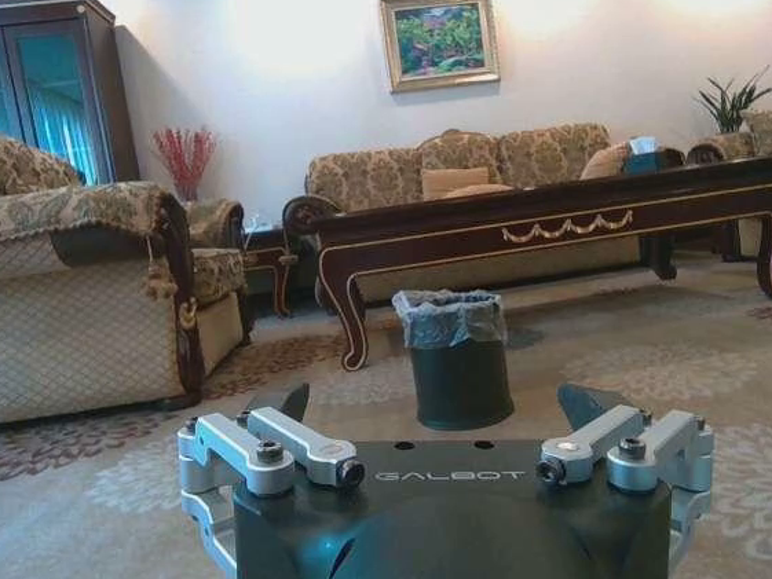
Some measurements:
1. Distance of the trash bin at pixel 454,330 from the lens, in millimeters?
1134 millimeters
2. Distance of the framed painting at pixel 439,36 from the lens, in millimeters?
3839 millimeters
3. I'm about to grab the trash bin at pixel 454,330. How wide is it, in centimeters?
20.4 centimeters
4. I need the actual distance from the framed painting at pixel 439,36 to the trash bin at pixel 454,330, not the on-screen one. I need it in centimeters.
324.5 centimeters
